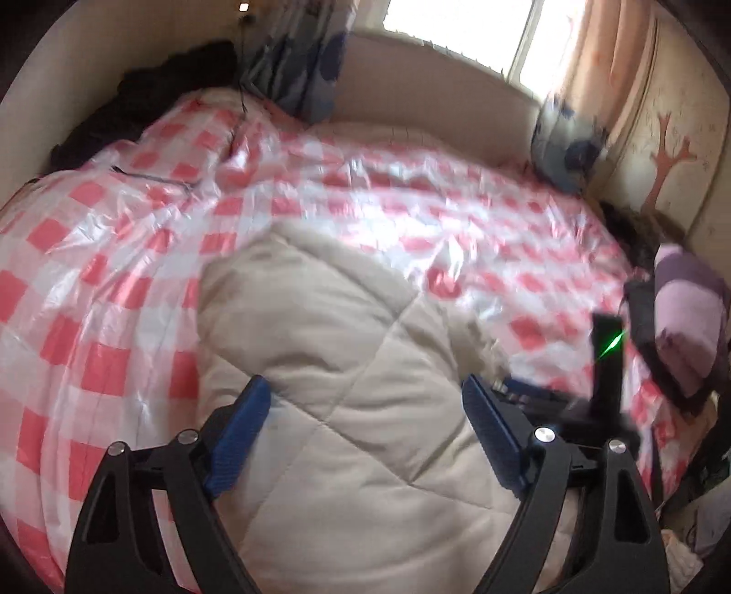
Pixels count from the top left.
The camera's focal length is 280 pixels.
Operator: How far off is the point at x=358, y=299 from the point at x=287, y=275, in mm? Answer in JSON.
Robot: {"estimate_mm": 49}
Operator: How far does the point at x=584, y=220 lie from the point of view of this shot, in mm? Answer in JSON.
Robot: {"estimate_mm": 812}
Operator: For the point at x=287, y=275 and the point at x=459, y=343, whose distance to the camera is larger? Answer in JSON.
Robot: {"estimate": "point at x=459, y=343"}
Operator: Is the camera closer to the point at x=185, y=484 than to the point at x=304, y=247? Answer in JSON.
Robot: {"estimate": true}
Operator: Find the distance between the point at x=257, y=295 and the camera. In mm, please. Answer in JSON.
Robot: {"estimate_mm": 162}
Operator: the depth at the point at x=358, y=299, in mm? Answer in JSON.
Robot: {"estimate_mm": 178}
